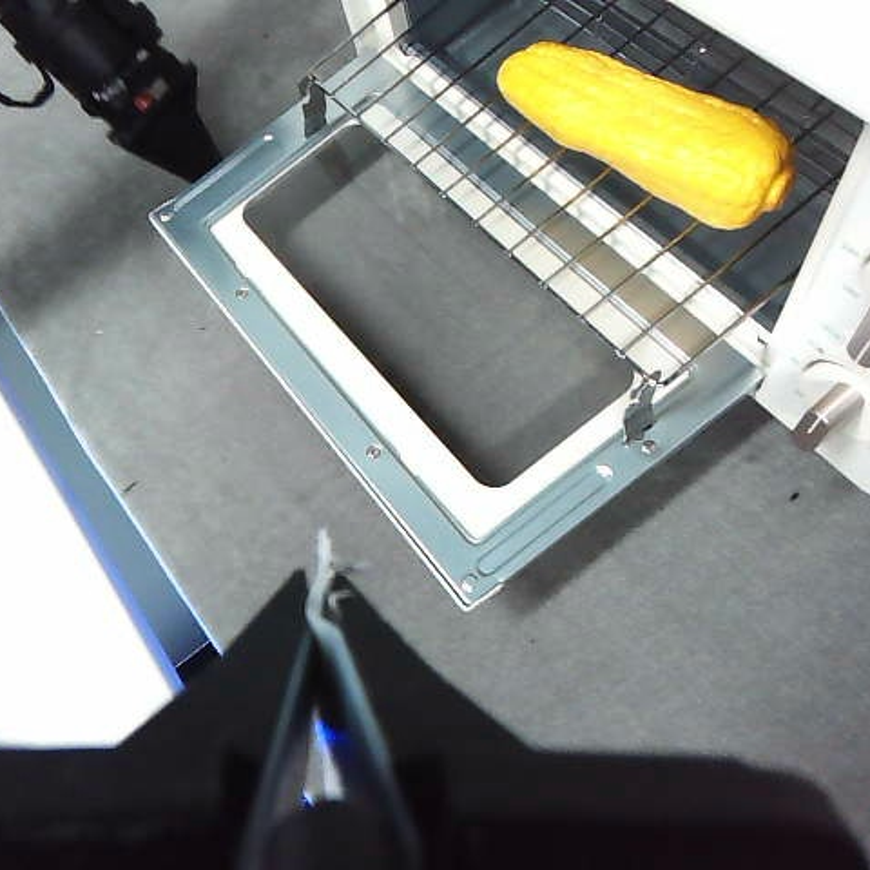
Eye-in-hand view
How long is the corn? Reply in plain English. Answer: From one end to the other, the corn is roughly 13.3 centimetres.
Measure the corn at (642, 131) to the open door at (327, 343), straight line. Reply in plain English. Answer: In the real scene, the corn and the open door are separated by 17.0 centimetres, point to point.
